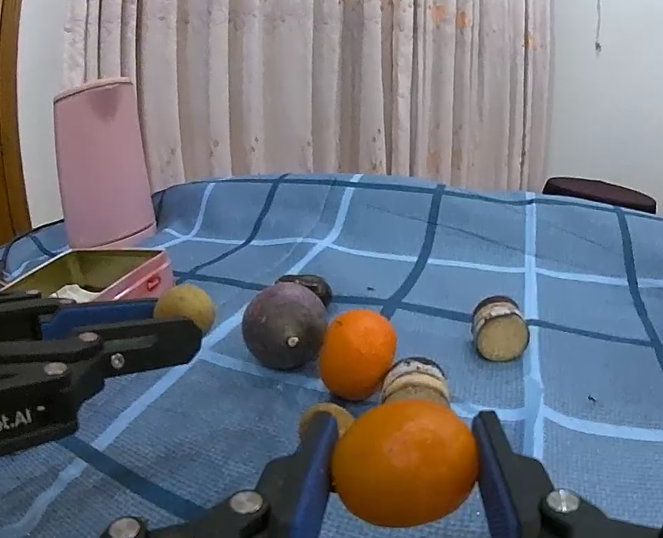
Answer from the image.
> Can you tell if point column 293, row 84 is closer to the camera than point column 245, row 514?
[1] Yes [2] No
2
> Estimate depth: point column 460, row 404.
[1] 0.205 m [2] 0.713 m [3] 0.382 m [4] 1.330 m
1
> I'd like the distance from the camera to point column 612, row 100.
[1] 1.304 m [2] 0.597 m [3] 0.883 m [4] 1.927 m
4
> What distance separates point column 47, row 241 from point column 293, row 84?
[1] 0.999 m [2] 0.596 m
1
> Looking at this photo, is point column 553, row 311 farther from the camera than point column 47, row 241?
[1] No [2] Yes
1
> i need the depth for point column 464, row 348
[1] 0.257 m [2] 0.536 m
1
